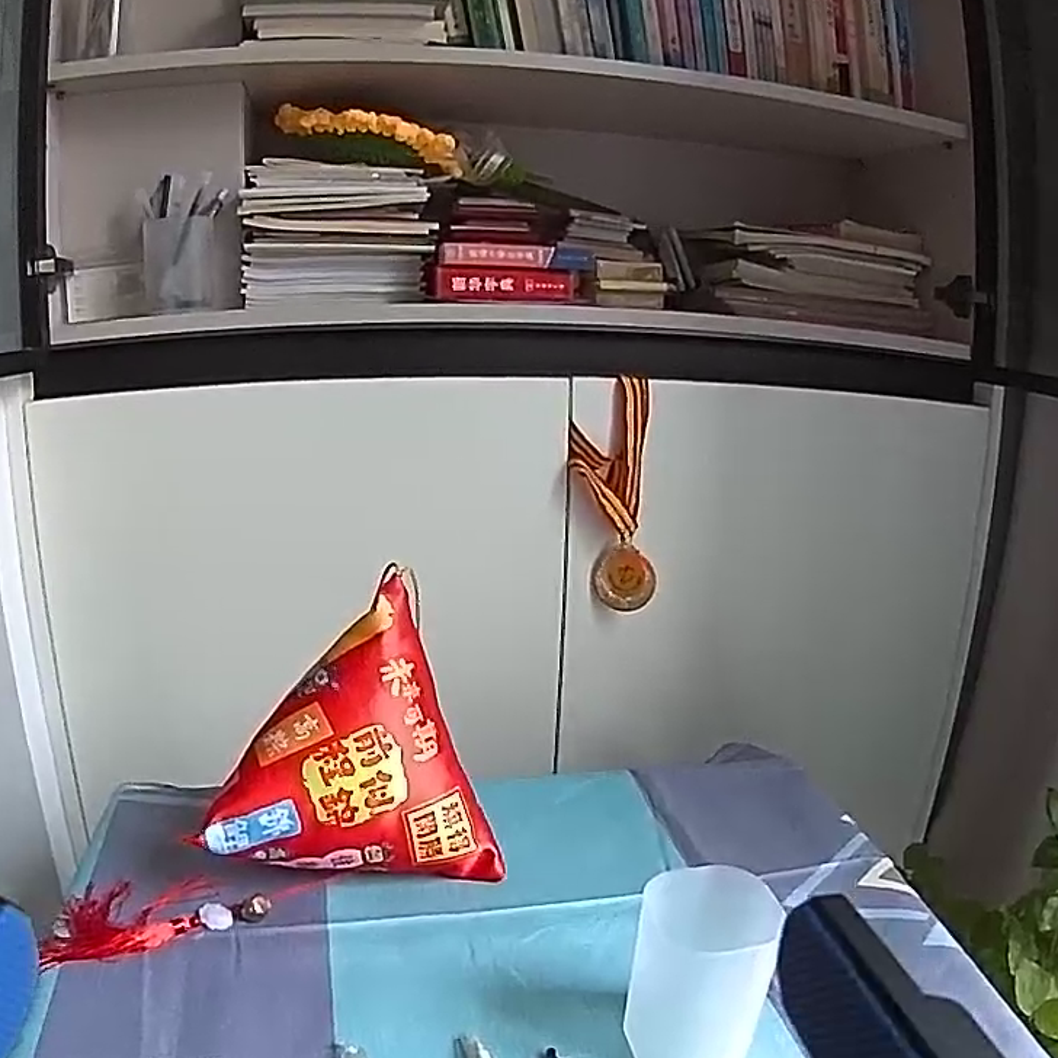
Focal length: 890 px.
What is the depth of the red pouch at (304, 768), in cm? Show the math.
Real size ≈ 14.8 cm
Endpoints: (216, 797), (442, 724)
Size in pixels = √((442 - 216)² + (797 - 724)²) = 237 px
Distance = focal length × real size / size in pixels = 890 × 14.8 / 237 = 55.6 cm
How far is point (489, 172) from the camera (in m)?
0.845
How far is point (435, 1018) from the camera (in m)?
0.464
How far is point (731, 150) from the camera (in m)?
1.010
